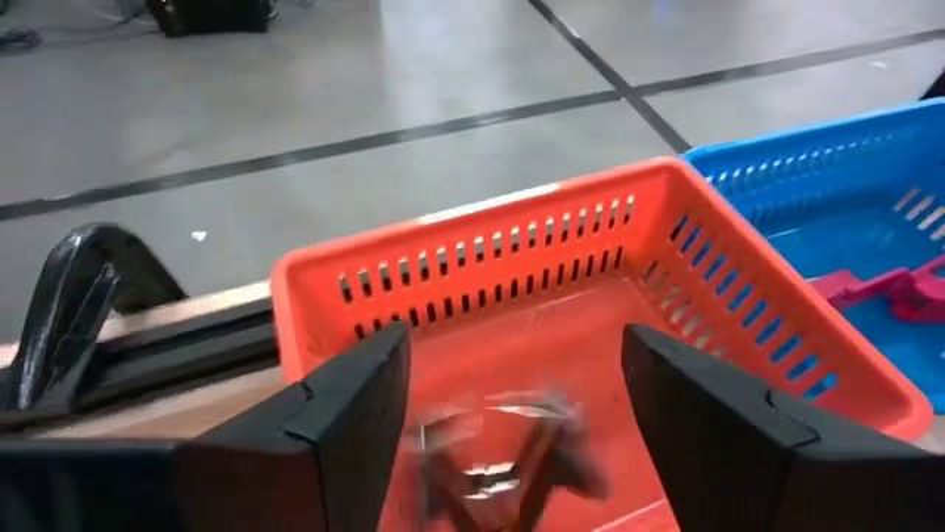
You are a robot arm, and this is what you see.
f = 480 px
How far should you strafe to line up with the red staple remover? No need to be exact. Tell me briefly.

Probably 17 centimetres to the right.

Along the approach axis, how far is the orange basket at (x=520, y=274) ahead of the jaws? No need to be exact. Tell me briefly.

8 centimetres.

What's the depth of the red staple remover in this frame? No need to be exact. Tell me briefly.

Maybe 20 centimetres.

